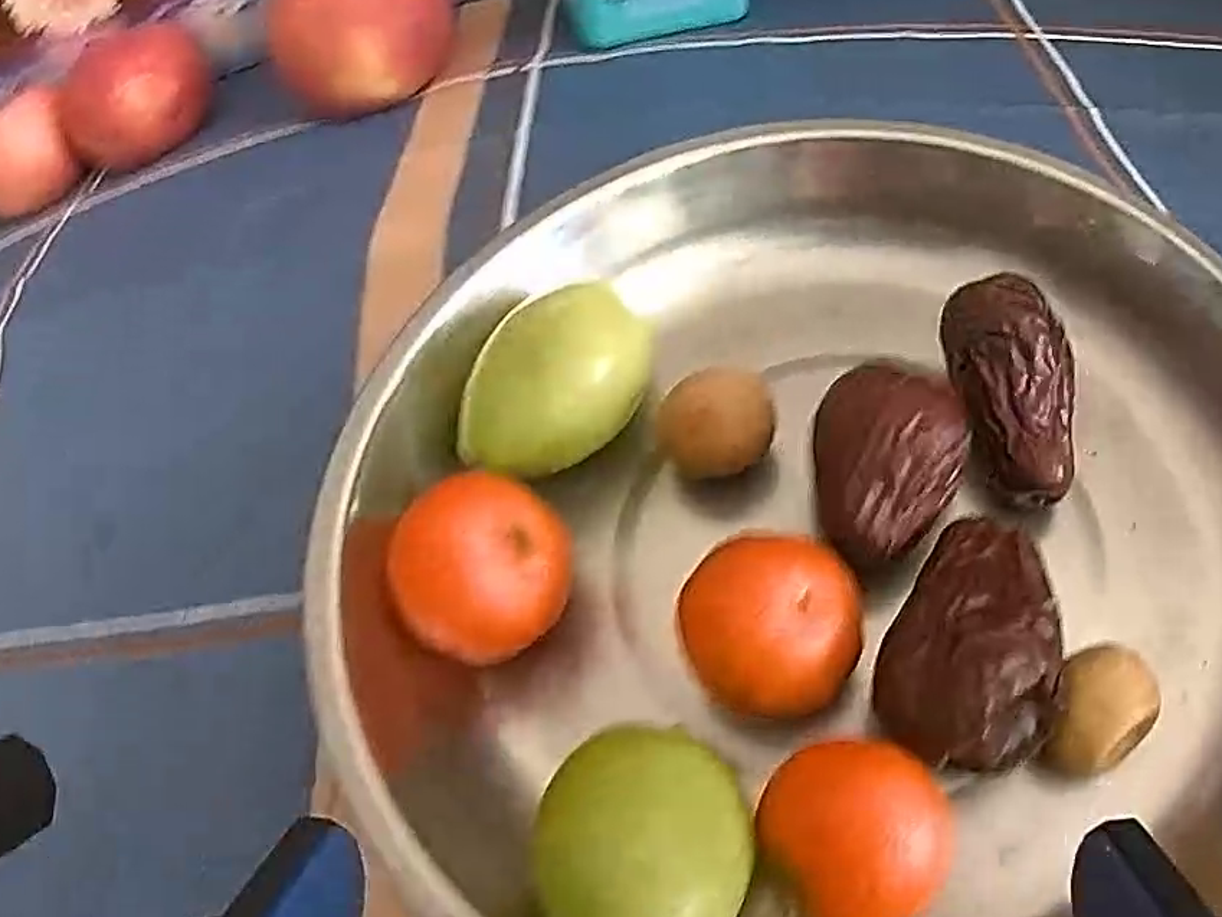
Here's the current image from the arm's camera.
(1) To carry something from the dark wrinkled fruit located at (967, 665) over to the green fruit located at (639, 834), which direction in the camera image does the arm travel, left or right?
Solution: left
(2) Which piece, left or right, would the dark wrinkled fruit located at (967, 665) land in if the picture were sliced top to bottom at a point between the dark wrinkled fruit located at (967, 665) and the green fruit located at (639, 834)?
Solution: right
